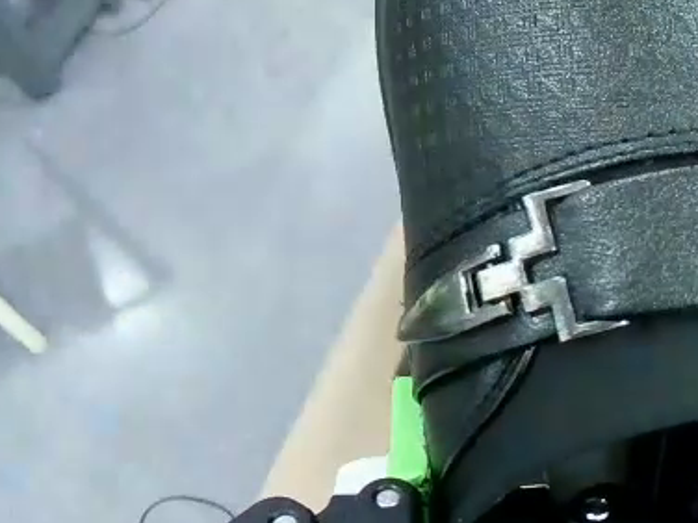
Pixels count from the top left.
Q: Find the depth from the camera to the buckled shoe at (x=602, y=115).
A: 0.083m
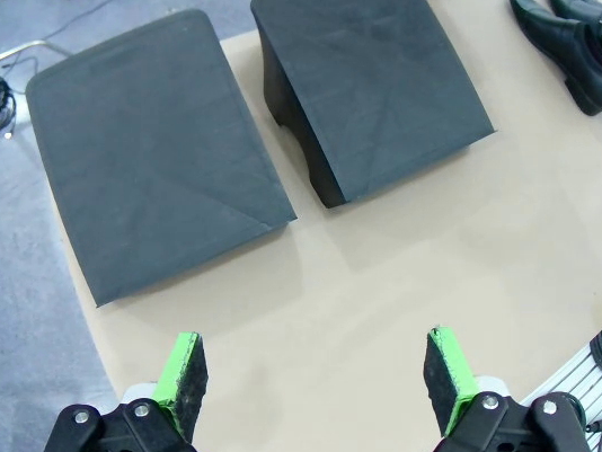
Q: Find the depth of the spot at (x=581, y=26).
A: 0.482m
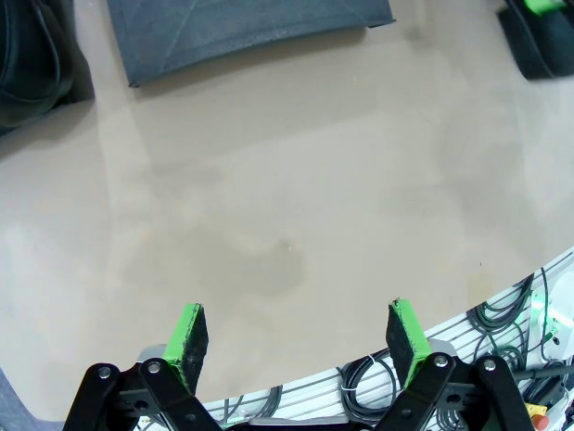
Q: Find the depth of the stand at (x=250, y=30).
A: 0.216m
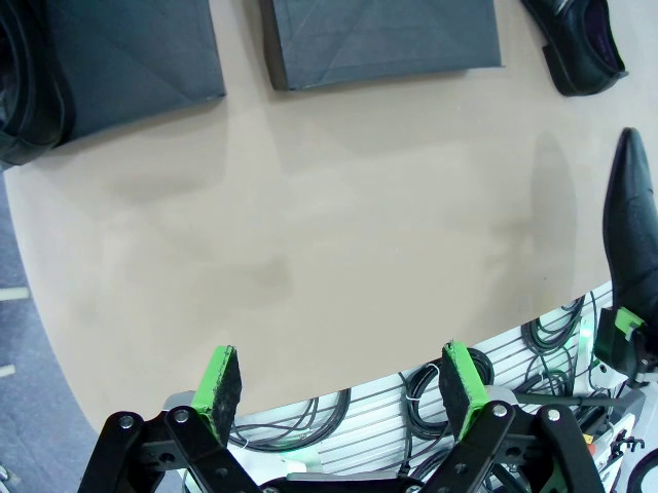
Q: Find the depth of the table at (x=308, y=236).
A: 0.358m
